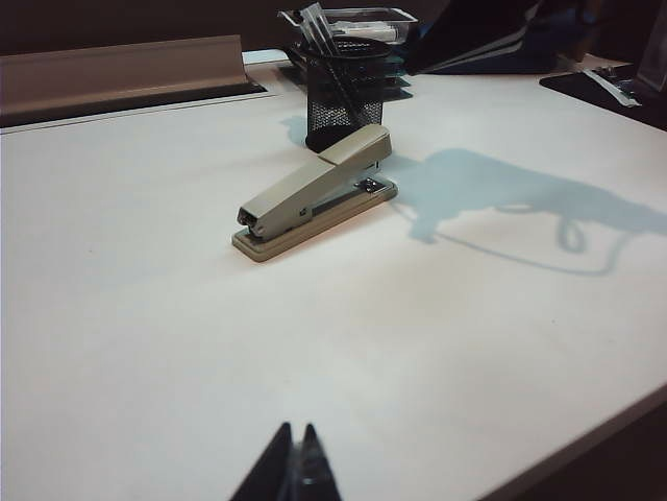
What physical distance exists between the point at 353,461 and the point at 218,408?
3.00 inches

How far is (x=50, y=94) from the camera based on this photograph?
0.61 m

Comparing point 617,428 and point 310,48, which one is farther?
point 310,48

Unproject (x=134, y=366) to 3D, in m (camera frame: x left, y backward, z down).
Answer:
(0.118, -0.270, 0.065)

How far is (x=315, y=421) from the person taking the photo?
24.4 cm

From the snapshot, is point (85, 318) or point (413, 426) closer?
point (413, 426)

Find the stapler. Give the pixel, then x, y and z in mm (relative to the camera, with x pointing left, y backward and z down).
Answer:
[314,193], at (22, -367, -45)

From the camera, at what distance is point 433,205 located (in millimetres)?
421

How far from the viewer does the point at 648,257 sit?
362 mm

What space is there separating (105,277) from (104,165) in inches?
7.33

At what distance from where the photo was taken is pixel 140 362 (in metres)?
0.27

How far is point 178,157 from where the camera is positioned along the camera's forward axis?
0.49 m

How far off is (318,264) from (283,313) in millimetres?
56

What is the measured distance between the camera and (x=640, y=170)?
0.48 metres

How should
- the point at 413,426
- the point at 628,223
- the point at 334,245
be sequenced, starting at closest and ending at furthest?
1. the point at 413,426
2. the point at 334,245
3. the point at 628,223

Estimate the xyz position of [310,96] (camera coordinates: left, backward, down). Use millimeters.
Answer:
(34, -491, -161)

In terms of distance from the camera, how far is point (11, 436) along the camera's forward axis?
234mm

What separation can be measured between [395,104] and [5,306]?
0.49 meters
